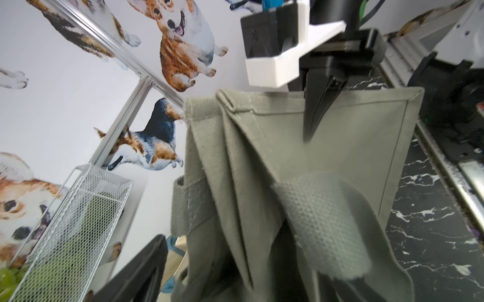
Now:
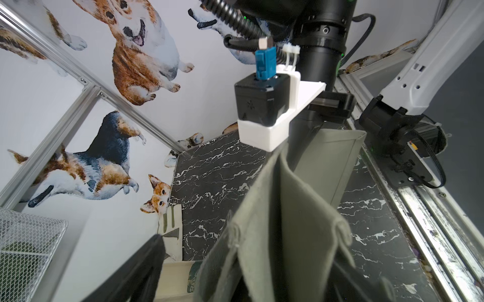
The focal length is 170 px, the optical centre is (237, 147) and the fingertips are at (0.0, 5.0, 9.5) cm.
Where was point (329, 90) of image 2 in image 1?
[350, 30]
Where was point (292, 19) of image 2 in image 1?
out of view
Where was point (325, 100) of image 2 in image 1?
[346, 42]
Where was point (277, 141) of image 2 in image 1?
[285, 77]
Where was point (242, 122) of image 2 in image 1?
[250, 60]
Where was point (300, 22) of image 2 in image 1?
out of view
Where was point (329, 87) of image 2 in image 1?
[350, 28]
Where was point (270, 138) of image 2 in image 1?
[276, 70]
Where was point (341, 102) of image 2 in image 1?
[362, 40]
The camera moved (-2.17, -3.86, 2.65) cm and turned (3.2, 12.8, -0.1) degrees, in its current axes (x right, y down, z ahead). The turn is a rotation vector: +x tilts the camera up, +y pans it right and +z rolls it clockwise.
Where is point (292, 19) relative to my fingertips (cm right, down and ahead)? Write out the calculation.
In image 1: out of view, so can't triangulate
Estimated depth: about 16.2 cm
Right of the camera: about 5.3 cm
Down from the camera: about -11.5 cm
From the fingertips = (right, down, depth) - fingertips = (5.3, -11.5, 16.2) - (0.0, 5.0, 9.5) = (5.3, -16.5, 6.7) cm
Would closing now pinch that exact spot? no
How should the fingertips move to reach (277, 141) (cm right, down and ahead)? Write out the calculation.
In image 1: (285, 77)
Lens distortion: small, but non-square pixels can throw off triangulation
Estimated depth: about 12.6 cm
Right of the camera = (x - centre x) * depth / focal length = (277 - 237) * 12.6 / 170 = 3.0 cm
Down from the camera = (y - centre y) * depth / focal length = (141 - 147) * 12.6 / 170 = -0.4 cm
From the fingertips = (right, down, depth) - fingertips = (3.0, -0.4, 12.6) - (0.0, 5.0, 9.5) = (3.0, -5.4, 3.1) cm
Would closing now pinch that exact spot? no
